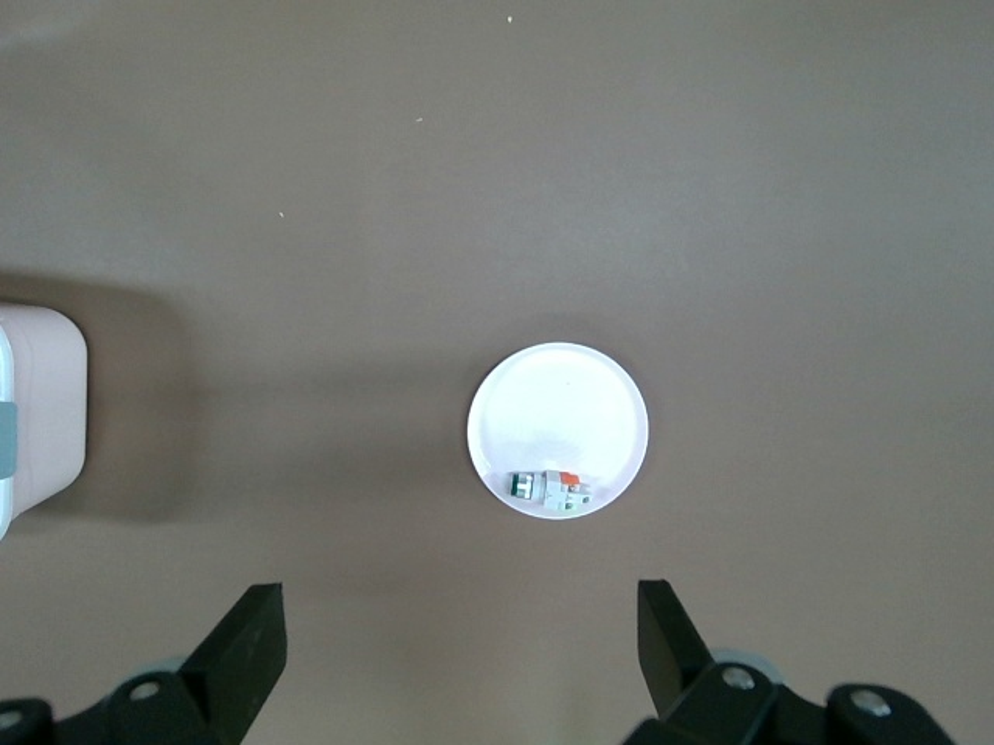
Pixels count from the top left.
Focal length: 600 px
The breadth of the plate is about 19 centimeters.
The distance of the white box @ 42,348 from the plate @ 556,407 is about 49 centimeters.
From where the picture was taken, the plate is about 63 centimeters away.
